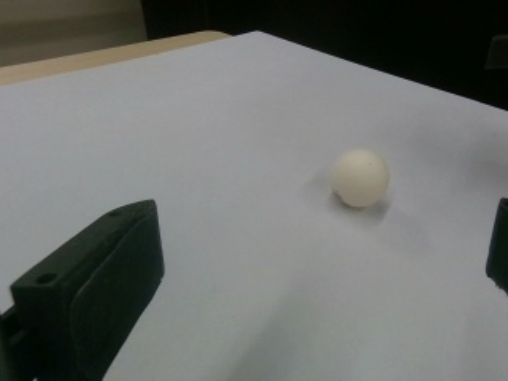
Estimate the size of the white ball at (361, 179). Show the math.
Real size ≈ 3.7 cm
Opposite edges: (361, 150), (361, 207)
Apparent size = 207 − 150 = 57 px
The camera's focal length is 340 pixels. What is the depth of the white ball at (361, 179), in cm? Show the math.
Distance = focal length × real size / apparent size = 340 × 3.7 / 57 = 22.1 cm
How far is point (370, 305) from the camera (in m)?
0.179
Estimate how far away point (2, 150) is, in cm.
23.9
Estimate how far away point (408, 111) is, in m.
0.382
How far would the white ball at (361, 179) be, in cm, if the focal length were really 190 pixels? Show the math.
Distance = focal length × real size / apparent size = 190 × 3.7 / 57 = 12.3 cm
